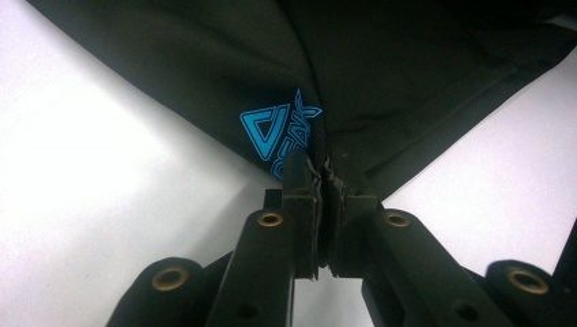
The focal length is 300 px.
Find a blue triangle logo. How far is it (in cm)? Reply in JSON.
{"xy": [271, 116], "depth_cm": 10.9}
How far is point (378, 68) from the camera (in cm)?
14.1
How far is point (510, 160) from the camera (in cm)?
14.3
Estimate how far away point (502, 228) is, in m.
0.13
